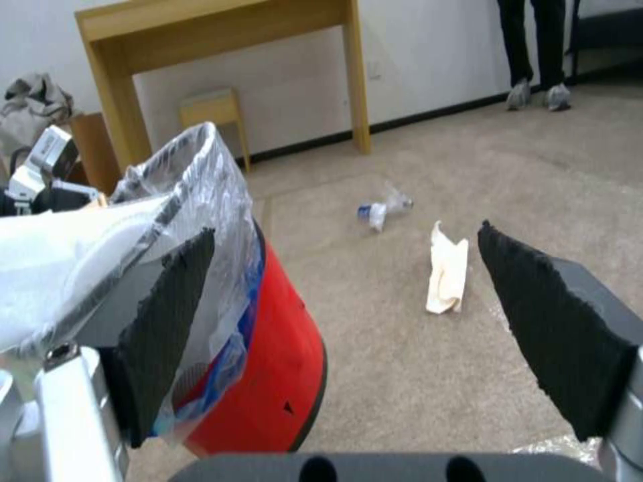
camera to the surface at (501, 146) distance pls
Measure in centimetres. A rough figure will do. 158cm.
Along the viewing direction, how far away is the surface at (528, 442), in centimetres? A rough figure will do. 47cm.
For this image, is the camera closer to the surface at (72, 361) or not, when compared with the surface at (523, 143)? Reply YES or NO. YES.
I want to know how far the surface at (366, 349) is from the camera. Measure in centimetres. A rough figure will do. 68cm.
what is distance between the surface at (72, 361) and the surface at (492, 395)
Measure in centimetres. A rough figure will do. 61cm.
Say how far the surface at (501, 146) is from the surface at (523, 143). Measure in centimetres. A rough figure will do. 9cm.
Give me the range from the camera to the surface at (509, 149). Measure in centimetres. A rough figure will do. 152cm.
